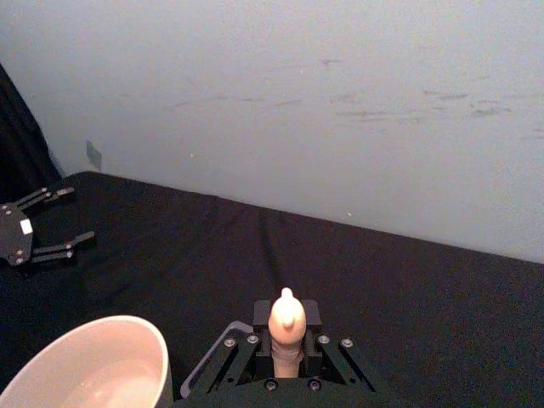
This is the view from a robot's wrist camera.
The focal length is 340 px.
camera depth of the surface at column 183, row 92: 51.6 centimetres
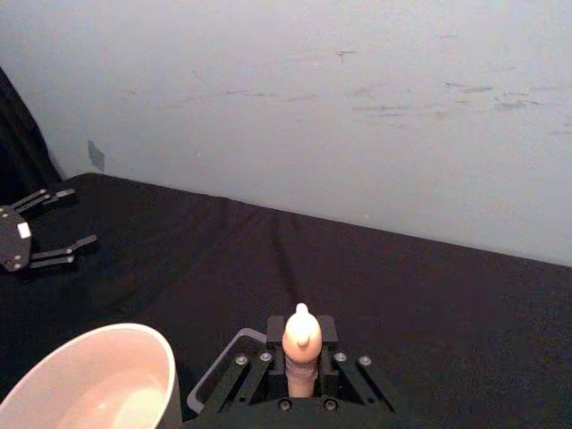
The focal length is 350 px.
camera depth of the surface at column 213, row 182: 60.4 centimetres
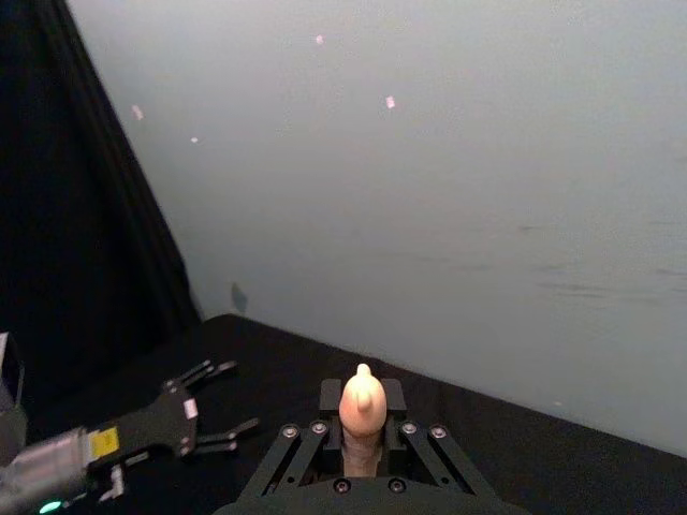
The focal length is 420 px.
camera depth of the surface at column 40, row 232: 83.7 centimetres
